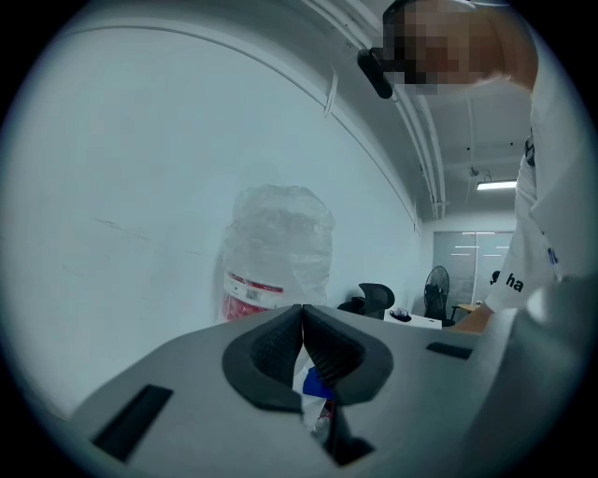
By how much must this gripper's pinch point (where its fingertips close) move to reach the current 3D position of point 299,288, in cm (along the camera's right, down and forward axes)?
(-0.9, 3.4, 12.0)

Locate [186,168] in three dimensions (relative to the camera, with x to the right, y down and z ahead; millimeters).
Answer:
(-321, -194, 311)

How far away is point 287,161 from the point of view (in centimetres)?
52.1

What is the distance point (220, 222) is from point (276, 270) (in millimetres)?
263

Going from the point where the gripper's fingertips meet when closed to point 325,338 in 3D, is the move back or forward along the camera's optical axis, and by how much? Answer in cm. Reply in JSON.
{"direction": "back", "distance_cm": 3.3}

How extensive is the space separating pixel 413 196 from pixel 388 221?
5.670 ft

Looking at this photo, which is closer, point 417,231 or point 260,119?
point 260,119

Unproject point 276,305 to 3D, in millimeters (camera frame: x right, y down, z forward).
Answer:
(-41, 117, 222)

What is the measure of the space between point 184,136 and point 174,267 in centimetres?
38.1

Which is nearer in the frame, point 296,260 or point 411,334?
point 411,334

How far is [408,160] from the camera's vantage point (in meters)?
1.794

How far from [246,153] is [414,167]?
2782 millimetres

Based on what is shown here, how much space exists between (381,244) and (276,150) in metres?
1.057

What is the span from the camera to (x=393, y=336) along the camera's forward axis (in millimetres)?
57

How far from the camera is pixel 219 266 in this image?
0.369 metres

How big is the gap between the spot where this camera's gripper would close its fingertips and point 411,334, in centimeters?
7.6

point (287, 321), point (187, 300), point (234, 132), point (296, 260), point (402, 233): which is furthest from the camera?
point (402, 233)

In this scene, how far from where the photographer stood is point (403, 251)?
158.2 cm

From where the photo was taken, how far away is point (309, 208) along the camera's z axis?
0.250 meters

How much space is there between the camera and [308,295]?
0.244 metres

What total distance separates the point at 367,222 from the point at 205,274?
954 mm

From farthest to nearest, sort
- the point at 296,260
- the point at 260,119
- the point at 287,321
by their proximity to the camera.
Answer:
1. the point at 260,119
2. the point at 296,260
3. the point at 287,321

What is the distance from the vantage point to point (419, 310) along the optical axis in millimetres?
2677

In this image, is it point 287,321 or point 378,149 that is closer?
point 287,321

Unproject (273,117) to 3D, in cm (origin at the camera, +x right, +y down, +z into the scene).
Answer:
(-11.2, -50.1, 47.8)

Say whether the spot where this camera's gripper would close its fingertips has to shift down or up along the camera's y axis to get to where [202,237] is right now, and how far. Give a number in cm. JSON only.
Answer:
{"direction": "up", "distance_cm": 5.1}

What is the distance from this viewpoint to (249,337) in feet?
0.205
